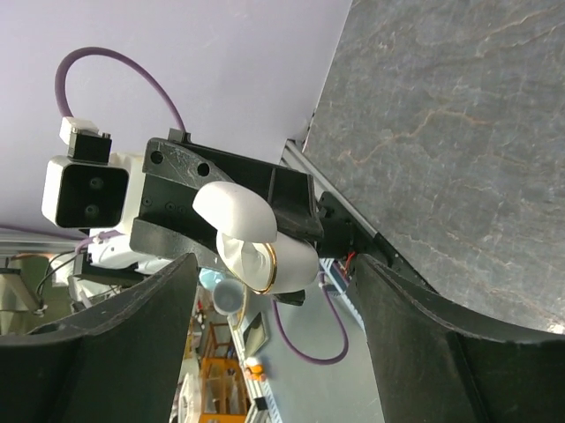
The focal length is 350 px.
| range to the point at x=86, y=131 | 220 millimetres. |
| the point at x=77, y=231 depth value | 728 millimetres. |
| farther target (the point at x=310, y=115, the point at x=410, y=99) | The point at x=310, y=115. |
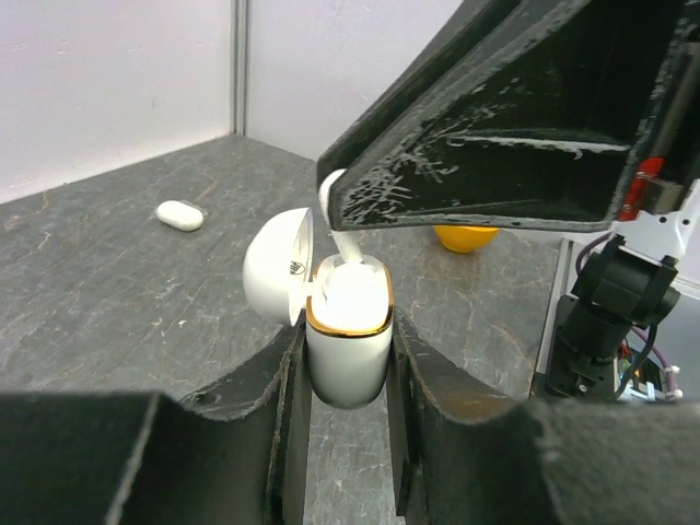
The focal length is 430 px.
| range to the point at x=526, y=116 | 114 millimetres. |
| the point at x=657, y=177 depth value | 121 millimetres. |
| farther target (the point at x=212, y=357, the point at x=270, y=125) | The point at x=270, y=125. |
